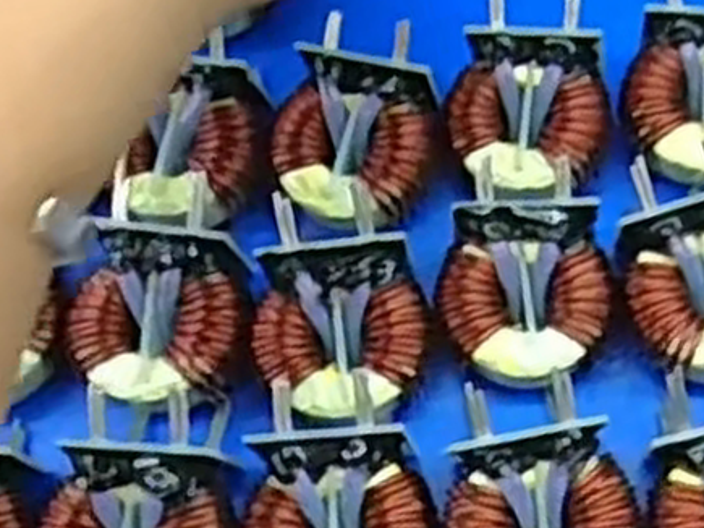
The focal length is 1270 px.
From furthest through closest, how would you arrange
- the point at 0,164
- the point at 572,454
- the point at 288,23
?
the point at 288,23, the point at 572,454, the point at 0,164

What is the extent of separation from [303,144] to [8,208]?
146mm

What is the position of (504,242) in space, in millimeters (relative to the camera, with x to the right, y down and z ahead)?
(35, -5, 294)

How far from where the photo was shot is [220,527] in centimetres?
28.2

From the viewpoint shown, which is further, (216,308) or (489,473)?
(216,308)

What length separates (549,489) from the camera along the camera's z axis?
0.269 metres

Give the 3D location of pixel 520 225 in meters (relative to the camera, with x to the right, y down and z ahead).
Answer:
(0.039, -0.009, 0.294)

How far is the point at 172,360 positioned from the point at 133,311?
0.016m

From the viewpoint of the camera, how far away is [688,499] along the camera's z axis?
265 millimetres

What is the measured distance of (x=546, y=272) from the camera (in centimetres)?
29.4

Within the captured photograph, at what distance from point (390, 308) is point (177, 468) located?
0.059m

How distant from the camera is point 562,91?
0.315 meters

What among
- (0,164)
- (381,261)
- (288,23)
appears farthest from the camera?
(288,23)

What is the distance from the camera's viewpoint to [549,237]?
0.293 metres

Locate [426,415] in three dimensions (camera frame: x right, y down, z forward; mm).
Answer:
(18, 36, 301)

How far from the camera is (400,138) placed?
1.040 ft

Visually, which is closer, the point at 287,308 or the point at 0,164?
the point at 0,164

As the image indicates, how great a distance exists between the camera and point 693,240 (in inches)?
11.42

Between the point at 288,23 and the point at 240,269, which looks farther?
the point at 288,23

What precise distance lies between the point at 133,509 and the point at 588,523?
9.7 cm

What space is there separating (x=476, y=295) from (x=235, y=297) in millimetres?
57

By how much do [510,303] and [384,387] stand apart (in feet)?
0.115

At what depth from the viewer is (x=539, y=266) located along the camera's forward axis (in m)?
0.295
